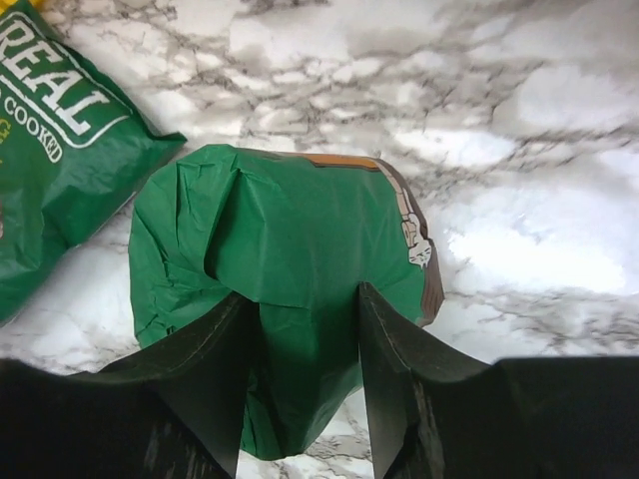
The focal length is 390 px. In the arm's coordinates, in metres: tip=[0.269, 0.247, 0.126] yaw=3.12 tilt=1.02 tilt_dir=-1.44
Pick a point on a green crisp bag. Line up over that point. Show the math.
Green crisp bag: pixel (283, 230)
Spot straight below the gripper: (306, 293)
Offset right in the picture ≈ 0.004 m
Offset up in the picture ≈ 0.018 m
Picture right, in the arm's axes = (cos(yaw), sin(yaw)) = (cos(3.12), sin(3.12)) = (-1.000, 0.022)
Picture up, in the arm's axes = (-sin(yaw), cos(yaw)) = (-0.022, -1.000)
Move = offset right × picture right + offset up × picture up = 0.004 × (-1.000, 0.022) + 0.018 × (-0.022, -1.000) = (-0.004, -0.018) m
Target = tip + move = (0.269, 0.247) + (-0.004, -0.018) = (0.265, 0.229) m
Length of the move = √((-0.004)² + (-0.018)²) = 0.018 m
Lined up to begin with (within 0.02 m)? 0.018 < 0.02, so yes
